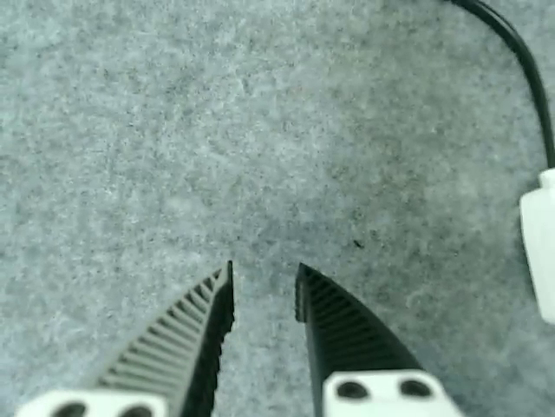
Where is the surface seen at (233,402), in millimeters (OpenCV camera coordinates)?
(-16, 74, 151)

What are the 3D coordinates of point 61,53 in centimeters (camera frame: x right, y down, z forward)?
(-8.4, -6.0, 15.3)

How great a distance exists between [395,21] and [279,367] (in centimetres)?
14.3

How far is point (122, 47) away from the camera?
0.153 m

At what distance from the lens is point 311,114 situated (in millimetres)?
155

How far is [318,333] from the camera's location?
3.34 inches

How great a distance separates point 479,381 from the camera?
0.153 m

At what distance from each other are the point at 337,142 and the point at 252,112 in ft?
0.116

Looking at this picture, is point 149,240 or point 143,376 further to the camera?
point 149,240

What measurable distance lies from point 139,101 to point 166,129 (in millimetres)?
15

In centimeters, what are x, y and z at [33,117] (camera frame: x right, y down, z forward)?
(-9.4, -3.5, 15.2)

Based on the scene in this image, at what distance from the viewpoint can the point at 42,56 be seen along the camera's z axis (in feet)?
0.501

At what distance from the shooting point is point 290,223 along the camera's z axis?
0.153m

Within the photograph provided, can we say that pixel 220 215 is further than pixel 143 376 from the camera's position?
Yes

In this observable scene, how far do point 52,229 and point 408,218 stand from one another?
13.8 cm

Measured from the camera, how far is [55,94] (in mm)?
152

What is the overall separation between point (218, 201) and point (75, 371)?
85mm

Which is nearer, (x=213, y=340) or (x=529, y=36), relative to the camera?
(x=213, y=340)

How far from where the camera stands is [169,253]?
0.499 feet

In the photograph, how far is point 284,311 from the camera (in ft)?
0.500

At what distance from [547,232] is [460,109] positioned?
56mm
